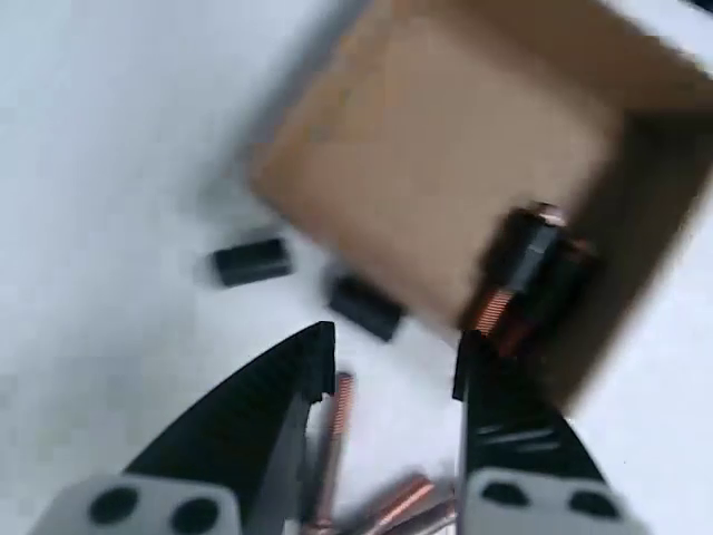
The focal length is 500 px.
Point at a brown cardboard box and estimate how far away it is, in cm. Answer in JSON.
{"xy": [451, 112], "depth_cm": 24.7}
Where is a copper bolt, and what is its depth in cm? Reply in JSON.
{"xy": [345, 396], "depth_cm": 22.5}
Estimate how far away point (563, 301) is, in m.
0.223
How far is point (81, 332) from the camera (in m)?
0.226
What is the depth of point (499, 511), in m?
0.072
